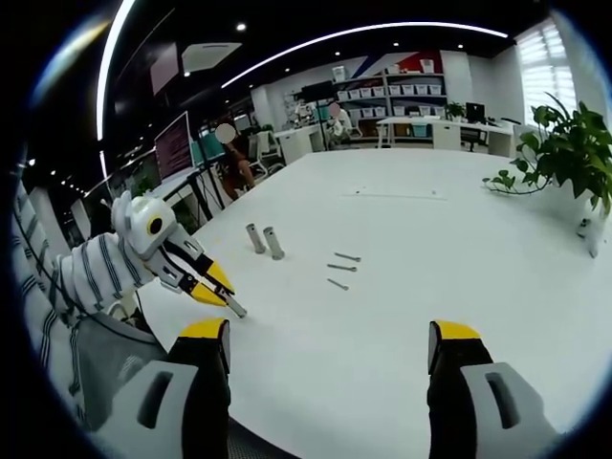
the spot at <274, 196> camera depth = 68.6 centimetres
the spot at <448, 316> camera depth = 21.3 centimetres
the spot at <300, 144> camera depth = 331.9 centimetres
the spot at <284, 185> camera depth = 76.1 centimetres
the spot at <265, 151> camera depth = 330.4 centimetres
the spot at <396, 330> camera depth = 22.2 centimetres
